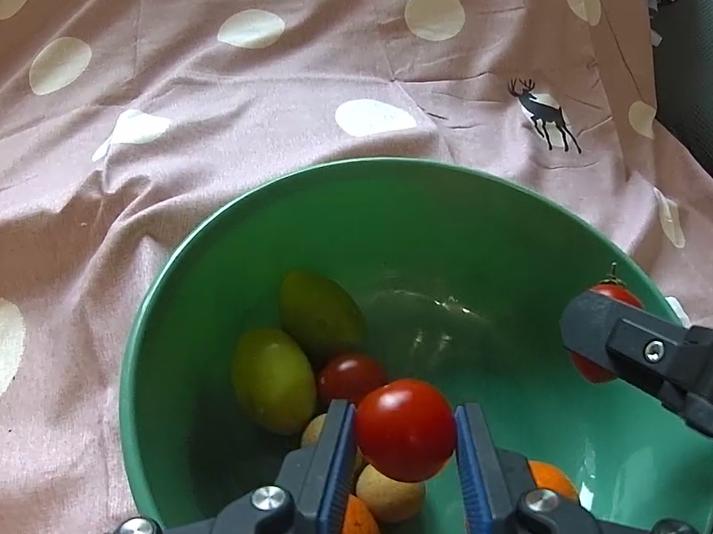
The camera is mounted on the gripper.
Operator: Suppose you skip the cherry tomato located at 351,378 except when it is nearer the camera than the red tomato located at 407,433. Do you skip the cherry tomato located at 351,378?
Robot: yes
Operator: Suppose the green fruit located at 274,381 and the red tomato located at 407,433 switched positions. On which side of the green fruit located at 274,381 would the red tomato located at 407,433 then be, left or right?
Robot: left
